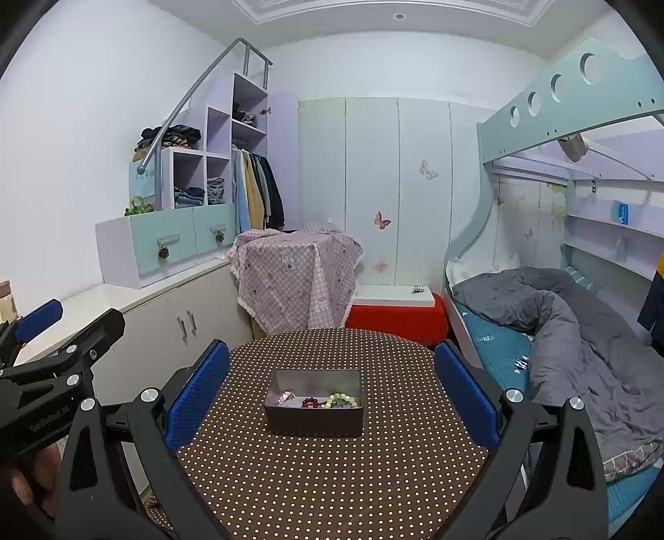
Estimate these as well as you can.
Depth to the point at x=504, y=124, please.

Approx. 1036 mm

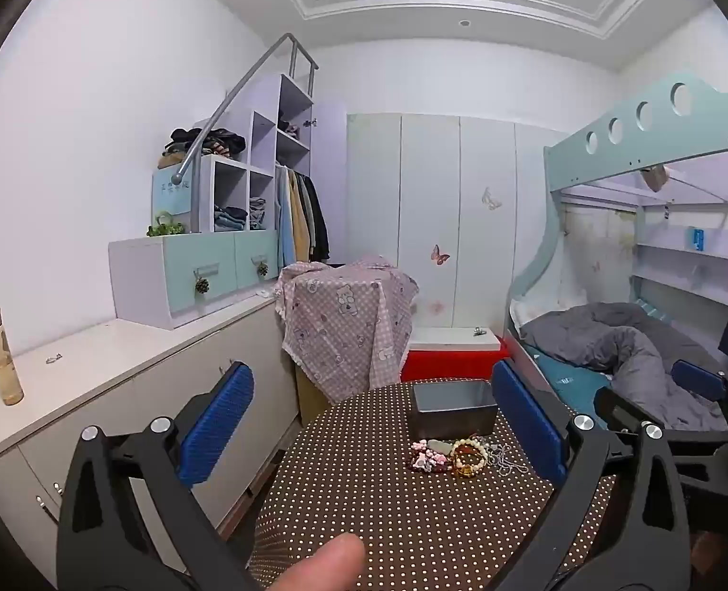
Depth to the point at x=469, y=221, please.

Approx. 1779 mm

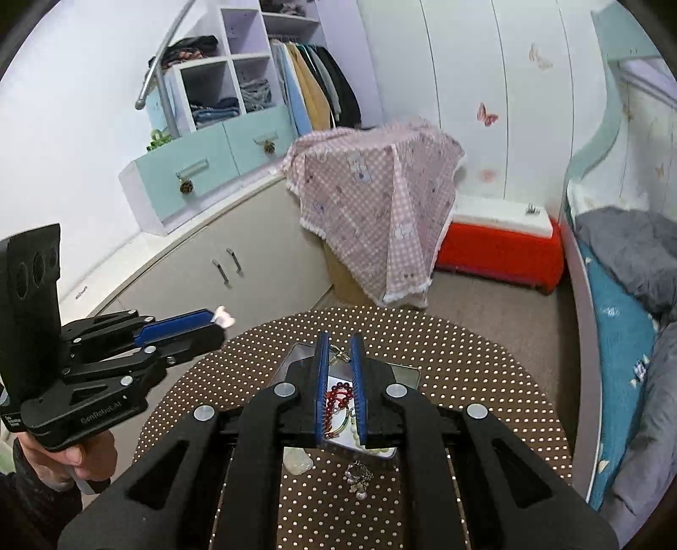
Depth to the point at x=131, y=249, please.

Approx. 771 mm

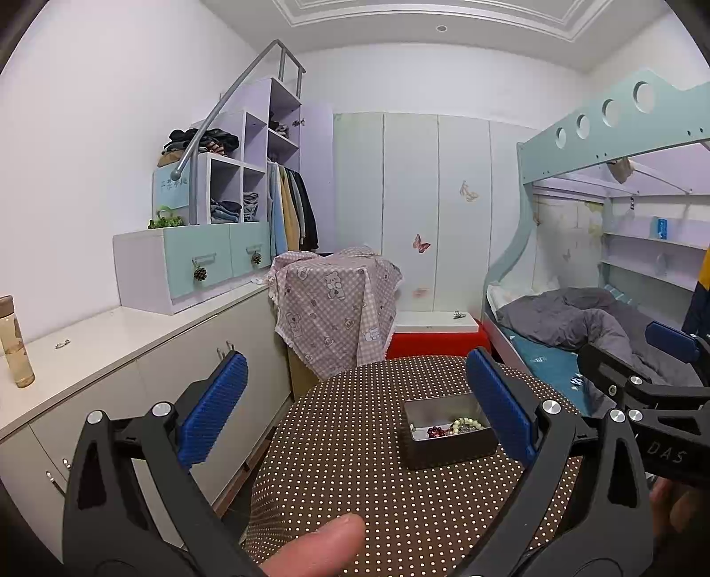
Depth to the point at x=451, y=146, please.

Approx. 1718 mm

